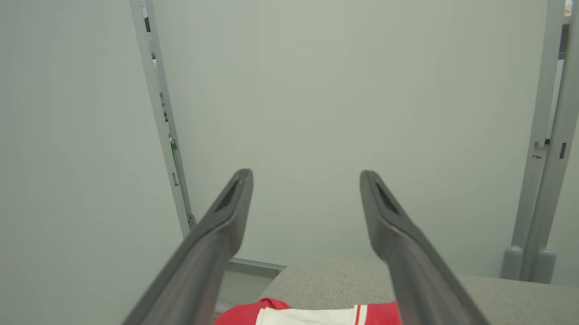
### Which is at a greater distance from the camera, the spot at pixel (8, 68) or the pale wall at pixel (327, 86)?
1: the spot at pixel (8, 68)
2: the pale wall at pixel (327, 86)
2

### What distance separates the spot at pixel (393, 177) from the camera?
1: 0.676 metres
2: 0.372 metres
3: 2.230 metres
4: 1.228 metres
1

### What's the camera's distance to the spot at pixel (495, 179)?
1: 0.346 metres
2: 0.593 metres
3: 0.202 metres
2

